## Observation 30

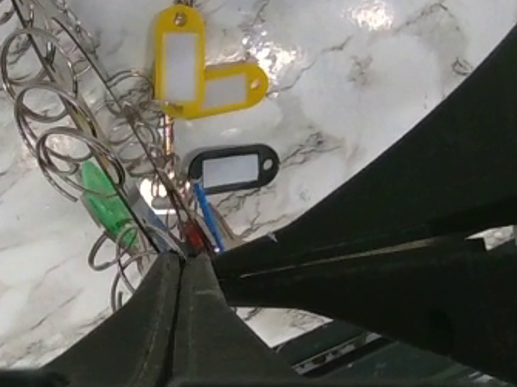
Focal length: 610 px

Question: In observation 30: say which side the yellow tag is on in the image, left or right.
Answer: left

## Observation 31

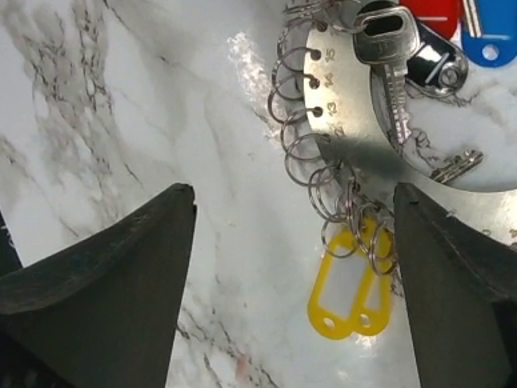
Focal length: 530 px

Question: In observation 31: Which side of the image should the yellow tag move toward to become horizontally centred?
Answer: left

